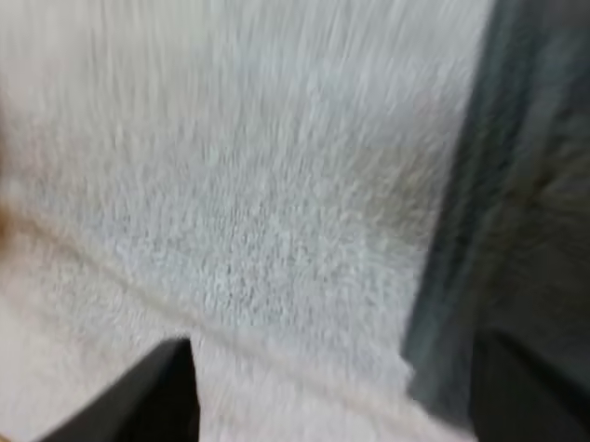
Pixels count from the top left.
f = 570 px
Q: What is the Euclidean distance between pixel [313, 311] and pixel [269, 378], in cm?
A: 4.2cm
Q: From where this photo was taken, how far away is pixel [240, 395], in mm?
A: 257mm
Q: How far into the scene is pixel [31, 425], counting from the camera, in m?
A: 0.345m
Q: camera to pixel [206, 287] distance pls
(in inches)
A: 9.9in
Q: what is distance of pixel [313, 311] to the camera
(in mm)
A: 227mm
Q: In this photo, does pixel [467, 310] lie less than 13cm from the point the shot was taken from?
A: no
